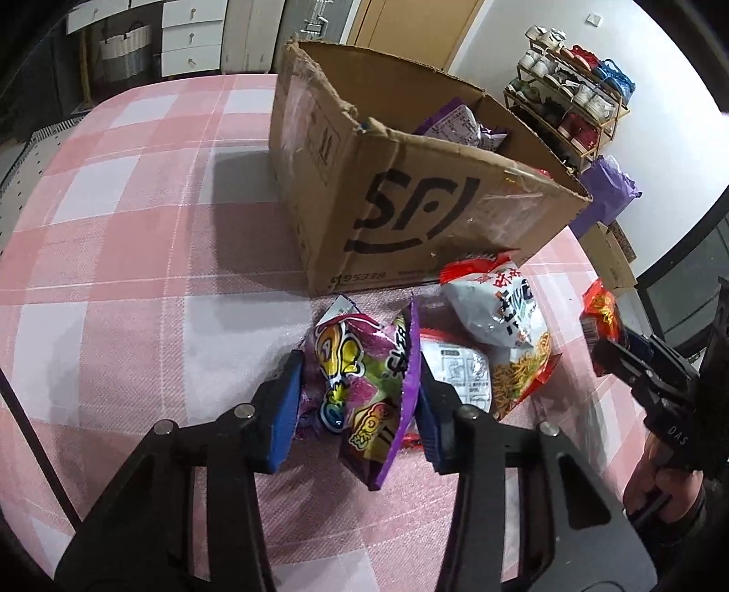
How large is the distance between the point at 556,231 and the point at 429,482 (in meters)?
0.224

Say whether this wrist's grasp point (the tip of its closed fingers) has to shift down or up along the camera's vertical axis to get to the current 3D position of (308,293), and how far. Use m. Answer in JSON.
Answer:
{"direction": "up", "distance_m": 0.031}

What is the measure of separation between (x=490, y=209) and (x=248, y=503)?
16.9 cm

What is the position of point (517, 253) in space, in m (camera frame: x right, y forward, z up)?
(0.139, 0.217, 0.030)

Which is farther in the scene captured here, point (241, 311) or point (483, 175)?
point (241, 311)

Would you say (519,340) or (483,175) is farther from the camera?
(519,340)

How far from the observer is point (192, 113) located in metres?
0.263

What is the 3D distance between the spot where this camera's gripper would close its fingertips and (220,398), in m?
0.081

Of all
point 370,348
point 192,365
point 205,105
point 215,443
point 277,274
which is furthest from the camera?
point 205,105

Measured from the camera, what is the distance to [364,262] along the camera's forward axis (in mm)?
159

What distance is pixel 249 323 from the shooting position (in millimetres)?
163

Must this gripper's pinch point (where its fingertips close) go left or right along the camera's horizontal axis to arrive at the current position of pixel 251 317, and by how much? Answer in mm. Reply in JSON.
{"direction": "left", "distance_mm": 66}

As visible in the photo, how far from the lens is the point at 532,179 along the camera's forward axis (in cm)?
12.8

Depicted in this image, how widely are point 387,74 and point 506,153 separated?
14.8 centimetres

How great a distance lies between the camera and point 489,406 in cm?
15.7

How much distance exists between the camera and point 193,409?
126 mm

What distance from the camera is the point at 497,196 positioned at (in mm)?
135

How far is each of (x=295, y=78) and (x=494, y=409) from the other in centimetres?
25.9

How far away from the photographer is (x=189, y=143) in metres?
0.231

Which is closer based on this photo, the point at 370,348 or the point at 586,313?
the point at 370,348

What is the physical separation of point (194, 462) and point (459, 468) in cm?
7.7

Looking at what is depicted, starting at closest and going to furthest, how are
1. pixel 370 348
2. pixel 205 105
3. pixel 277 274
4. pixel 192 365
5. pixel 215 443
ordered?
pixel 215 443, pixel 370 348, pixel 192 365, pixel 277 274, pixel 205 105

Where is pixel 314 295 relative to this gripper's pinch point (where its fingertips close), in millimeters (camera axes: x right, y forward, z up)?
(-29, 53, 30)

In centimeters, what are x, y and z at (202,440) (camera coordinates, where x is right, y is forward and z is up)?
(-4.6, 6.5, -4.5)

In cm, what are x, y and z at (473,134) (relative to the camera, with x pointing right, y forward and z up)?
(11.1, 22.5, 14.8)

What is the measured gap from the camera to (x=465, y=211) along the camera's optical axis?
14.1 cm

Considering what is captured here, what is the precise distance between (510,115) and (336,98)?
24.4cm
